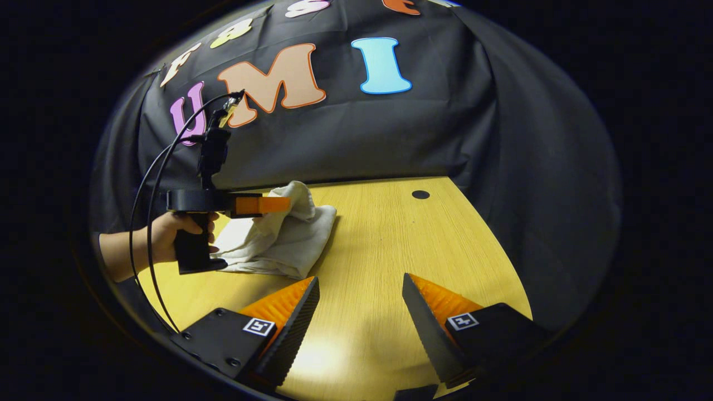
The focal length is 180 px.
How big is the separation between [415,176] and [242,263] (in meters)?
0.64

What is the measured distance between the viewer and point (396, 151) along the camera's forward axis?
0.57m

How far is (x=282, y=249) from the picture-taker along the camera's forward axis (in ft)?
1.06

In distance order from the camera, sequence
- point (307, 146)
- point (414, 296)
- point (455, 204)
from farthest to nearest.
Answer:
point (307, 146)
point (455, 204)
point (414, 296)

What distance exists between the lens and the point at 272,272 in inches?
12.06

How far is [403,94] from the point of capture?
1.484 feet

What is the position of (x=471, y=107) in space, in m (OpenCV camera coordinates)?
(0.397, -0.386, 0.436)

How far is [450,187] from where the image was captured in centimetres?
54.4

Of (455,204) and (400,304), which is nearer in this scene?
(400,304)

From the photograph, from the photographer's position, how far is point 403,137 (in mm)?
542

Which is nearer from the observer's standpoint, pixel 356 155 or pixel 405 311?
pixel 405 311

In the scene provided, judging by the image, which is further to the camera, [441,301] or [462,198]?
[462,198]

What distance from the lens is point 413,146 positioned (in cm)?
55.7

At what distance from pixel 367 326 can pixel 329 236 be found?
249 mm

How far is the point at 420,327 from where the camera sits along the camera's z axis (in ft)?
0.28

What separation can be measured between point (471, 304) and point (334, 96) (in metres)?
0.63

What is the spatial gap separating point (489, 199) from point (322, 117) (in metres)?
0.71

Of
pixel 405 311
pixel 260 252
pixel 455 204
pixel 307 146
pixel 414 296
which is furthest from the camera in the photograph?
pixel 307 146

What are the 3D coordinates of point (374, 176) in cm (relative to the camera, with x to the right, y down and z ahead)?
(6.4, -11.9, 65.6)

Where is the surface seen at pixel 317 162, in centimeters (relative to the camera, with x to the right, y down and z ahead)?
(-14.5, -17.5, 62.5)

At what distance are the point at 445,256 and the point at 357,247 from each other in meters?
0.18

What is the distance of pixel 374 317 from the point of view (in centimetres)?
21.9

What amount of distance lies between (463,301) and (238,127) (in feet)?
2.58
